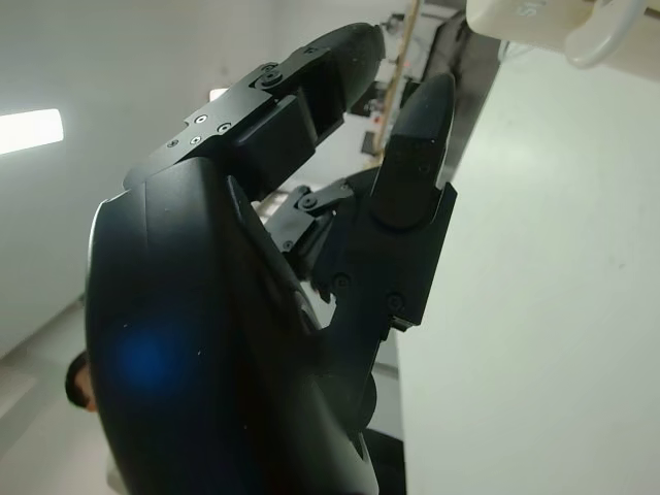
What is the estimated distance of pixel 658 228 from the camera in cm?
20.0

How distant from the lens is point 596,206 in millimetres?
259

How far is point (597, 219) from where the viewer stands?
256 millimetres

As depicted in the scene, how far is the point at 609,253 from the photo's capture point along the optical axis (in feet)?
0.775

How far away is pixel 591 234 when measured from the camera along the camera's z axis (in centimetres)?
25.9

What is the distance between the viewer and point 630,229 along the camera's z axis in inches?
8.70
